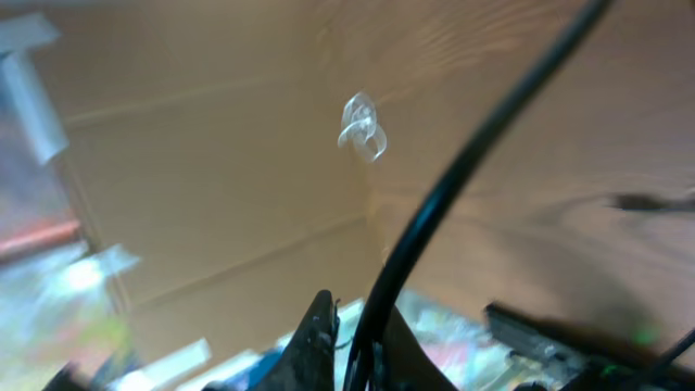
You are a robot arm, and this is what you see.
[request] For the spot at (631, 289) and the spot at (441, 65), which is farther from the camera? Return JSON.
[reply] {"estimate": "spot at (441, 65)"}
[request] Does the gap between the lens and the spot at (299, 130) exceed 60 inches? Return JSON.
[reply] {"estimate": false}
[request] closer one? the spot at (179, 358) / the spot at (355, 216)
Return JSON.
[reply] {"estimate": "spot at (179, 358)"}
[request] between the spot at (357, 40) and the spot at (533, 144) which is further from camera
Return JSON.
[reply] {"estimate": "spot at (357, 40)"}
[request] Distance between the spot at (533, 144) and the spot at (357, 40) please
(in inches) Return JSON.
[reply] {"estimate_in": 17.0}
